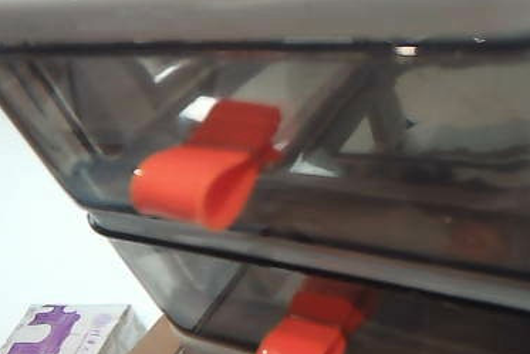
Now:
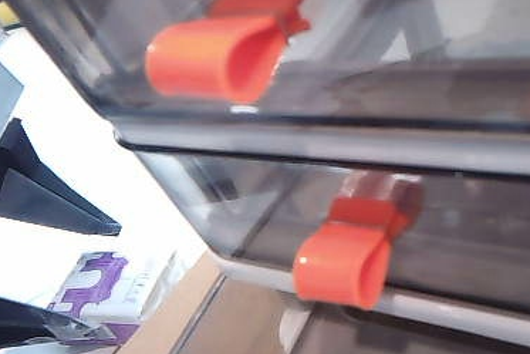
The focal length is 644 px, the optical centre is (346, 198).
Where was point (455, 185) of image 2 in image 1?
[407, 293]
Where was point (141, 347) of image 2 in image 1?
out of view
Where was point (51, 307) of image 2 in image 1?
out of view
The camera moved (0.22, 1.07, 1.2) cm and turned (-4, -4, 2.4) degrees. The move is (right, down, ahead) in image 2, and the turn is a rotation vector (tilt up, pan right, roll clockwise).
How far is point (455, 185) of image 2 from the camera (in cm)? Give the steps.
Same point in image 1: (407, 293)
Lens distortion: small
With the camera's turn undone = (407, 293) rotated by (4, 4, -2.4) degrees = (455, 245)
Disparity in y = 245 − 185 = 60 px
Pixels from centre = 245 − 198 = 47 px
Depth = (focal length × move down − pixels from centre × move ahead) ÷ disparity = (644 × 1.07 − 47 × 1.2) ÷ 60 = (689.08 − 56.4) ÷ 60 = 632.68 ÷ 60 = 10.5 cm
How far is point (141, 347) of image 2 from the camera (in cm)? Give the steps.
Same point in image 1: out of view, so can't triangulate
Depth by eye ≈ 24.0 cm
